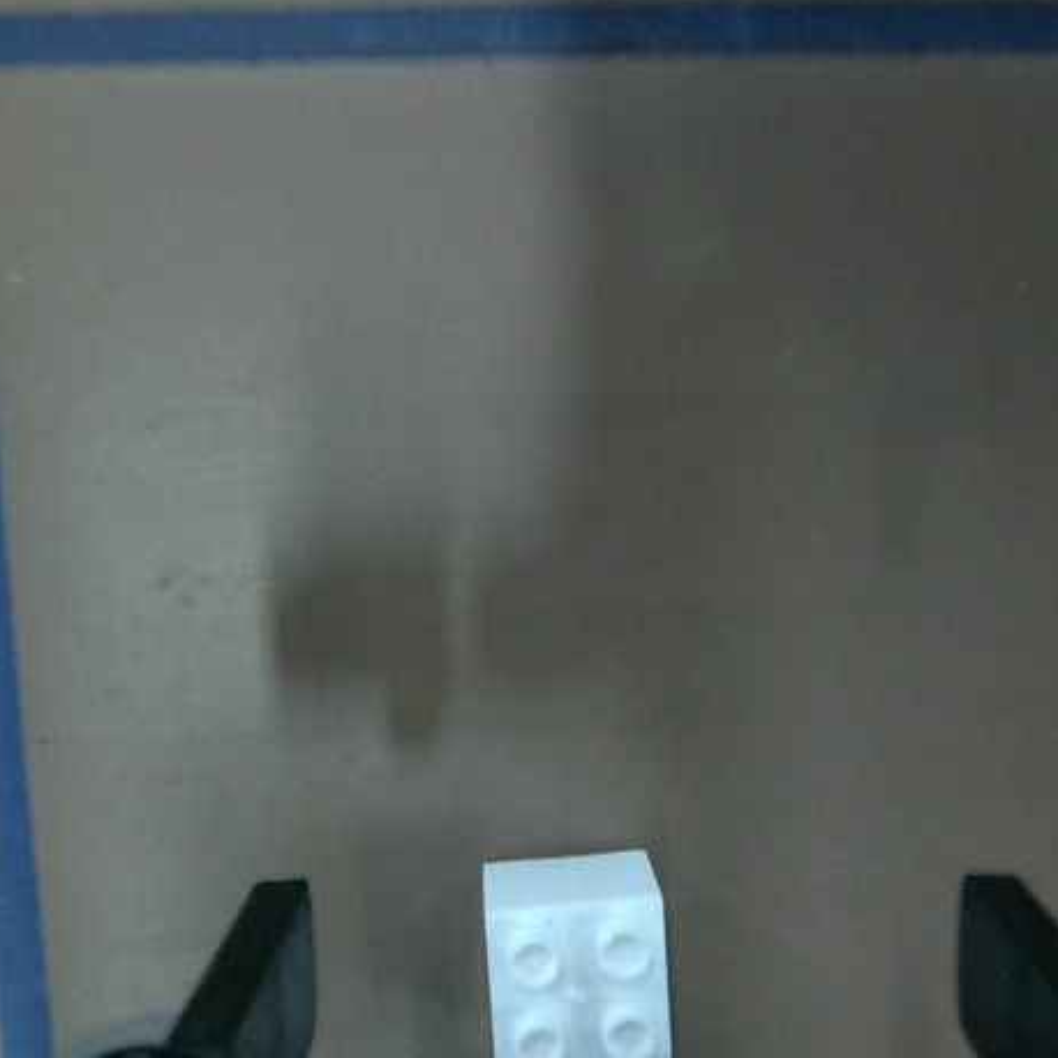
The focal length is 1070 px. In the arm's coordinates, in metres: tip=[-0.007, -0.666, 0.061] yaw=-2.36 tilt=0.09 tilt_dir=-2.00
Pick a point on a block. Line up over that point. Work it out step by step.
Block: at (576, 925)
Going straight down, the gripper lands at: (597, 767)
Offset right in the image ≈ -0.007 m
Offset up in the image ≈ -0.021 m
Image right, in the arm's axes = (cos(yaw), sin(yaw)) = (cos(-2.36), sin(-2.36)) = (-0.710, -0.704)
Image up, in the arm's axes = (-sin(yaw), cos(yaw)) = (0.704, -0.710)
Move = offset right × image right + offset up × image up = -0.007 × (-0.710, -0.704) + (-0.021) × (0.704, -0.710) = (-0.010, 0.020) m
New position = tip + move = (-0.007, -0.666) + (-0.010, 0.020) = (-0.017, -0.646) m
Length of the move = √((-0.010)² + 0.020²) = 0.022 m
Lined up before moving (within 0.02 m)? 0.022 ≥ 0.02, so no
